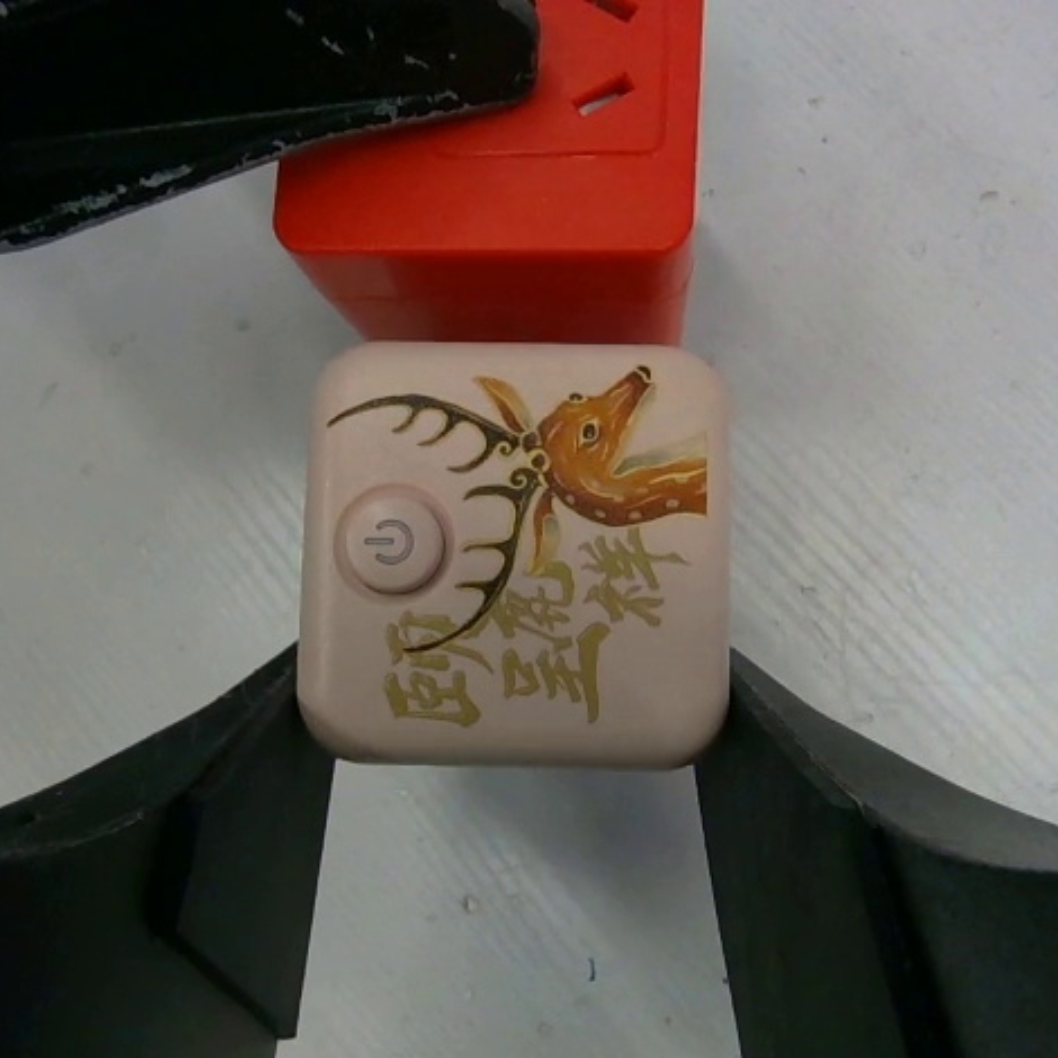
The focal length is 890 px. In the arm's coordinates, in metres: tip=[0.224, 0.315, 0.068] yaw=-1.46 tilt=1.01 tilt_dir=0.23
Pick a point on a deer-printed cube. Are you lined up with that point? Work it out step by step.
Deer-printed cube: pixel (539, 485)
Spot straight below the gripper: (516, 660)
Offset right in the image ≈ 0.010 m
Offset up in the image ≈ 0.022 m
Image right, in the arm's axes = (cos(yaw), sin(yaw)) = (cos(-1.46), sin(-1.46)) = (0.111, -0.994)
Image up, in the arm's axes = (-sin(yaw), cos(yaw)) = (0.994, 0.111)
Move = offset right * image right + offset up * image up = 0.010 * (0.111, -0.994) + 0.022 * (0.994, 0.111) = (0.023, -0.007) m
Target = tip + move = (0.224, 0.315) + (0.023, -0.007) = (0.247, 0.308) m
Distance to move = sqrt(0.023^2 + (-0.007)^2) = 0.024 m
Lined up (within 0.02 m)? 0.024 >= 0.02, so no
